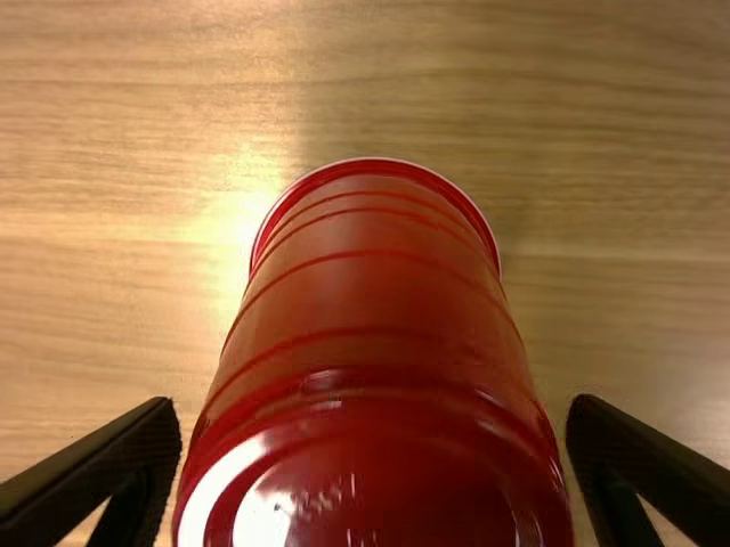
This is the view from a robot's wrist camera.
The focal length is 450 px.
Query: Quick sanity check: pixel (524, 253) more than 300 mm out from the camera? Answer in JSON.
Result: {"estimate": false}
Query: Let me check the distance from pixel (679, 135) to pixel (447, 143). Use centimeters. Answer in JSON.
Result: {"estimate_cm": 7.9}
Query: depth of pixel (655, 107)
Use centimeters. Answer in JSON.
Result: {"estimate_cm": 14.8}
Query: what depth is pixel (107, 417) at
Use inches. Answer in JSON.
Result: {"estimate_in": 7.8}
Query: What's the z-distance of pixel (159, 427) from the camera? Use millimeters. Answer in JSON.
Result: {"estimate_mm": 74}
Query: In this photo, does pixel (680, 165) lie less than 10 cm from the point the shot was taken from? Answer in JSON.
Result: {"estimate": false}
